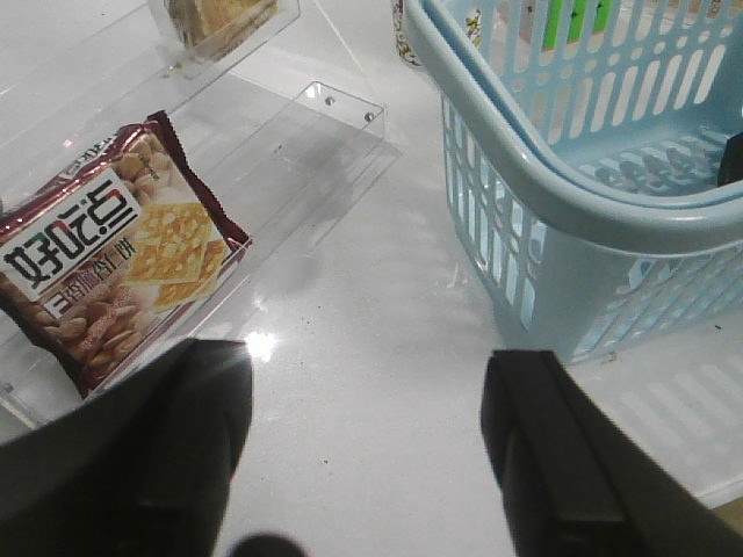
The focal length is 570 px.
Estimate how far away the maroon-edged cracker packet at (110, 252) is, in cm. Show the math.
Physical span ~ 13.7 cm
Edges: (18, 325), (201, 181)
Span in pixels = sqrt((201 - 18)**2 + (325 - 181)**2) = 233 px
Distance from the camera = focal length * physical span / span in pixels = 570 * 13.7 / 233 = 33.5 cm
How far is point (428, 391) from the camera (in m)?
0.37
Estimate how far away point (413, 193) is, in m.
0.47
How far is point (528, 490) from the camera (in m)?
0.08
